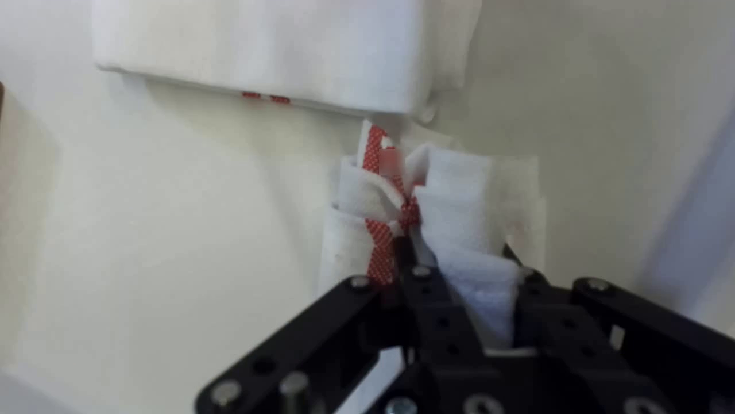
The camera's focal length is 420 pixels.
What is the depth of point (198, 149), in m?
0.209
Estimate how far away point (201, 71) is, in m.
0.186
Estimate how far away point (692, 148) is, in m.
0.162
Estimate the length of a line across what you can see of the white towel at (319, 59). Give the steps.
Real size ≈ 16.5 cm
Endpoints: (95, 59), (465, 59)
Size in the image = 465 - 95 = 370 px
